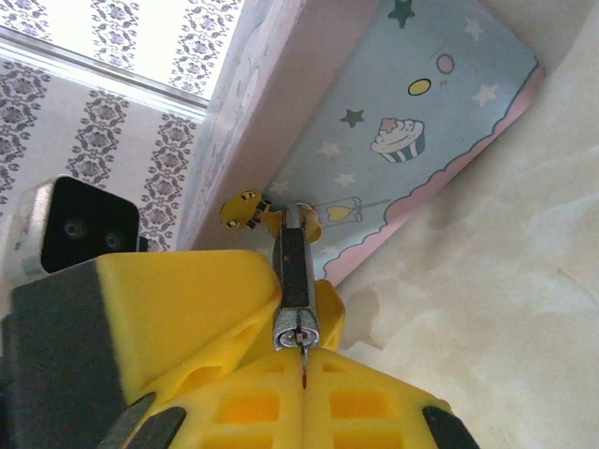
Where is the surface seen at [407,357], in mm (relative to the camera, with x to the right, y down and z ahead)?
(40, 48, 137)

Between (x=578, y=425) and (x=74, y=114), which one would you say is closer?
(x=578, y=425)

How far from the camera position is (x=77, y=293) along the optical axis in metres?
0.08

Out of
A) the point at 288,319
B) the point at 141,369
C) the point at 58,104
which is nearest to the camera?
the point at 141,369

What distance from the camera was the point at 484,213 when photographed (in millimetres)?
121

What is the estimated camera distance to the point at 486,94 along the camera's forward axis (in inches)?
4.18

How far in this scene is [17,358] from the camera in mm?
82

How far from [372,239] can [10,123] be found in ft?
2.41

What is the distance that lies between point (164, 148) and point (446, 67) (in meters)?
0.72

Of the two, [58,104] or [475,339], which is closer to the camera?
[475,339]

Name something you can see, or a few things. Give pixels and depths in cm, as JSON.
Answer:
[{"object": "thin key", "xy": [302, 367], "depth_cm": 7.9}, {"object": "padlock", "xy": [295, 271], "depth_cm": 9.8}, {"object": "yellow hasp", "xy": [241, 208], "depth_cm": 13.4}]

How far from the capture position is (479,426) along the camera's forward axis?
10.6 cm

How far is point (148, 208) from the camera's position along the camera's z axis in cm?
70.2

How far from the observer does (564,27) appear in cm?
10.9

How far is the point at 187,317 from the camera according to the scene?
0.08 meters

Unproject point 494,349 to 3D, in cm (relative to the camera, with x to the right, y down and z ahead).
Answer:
(5.7, 3.6, 10.7)

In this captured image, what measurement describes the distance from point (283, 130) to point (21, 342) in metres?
0.09

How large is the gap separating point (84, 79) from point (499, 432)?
822 millimetres
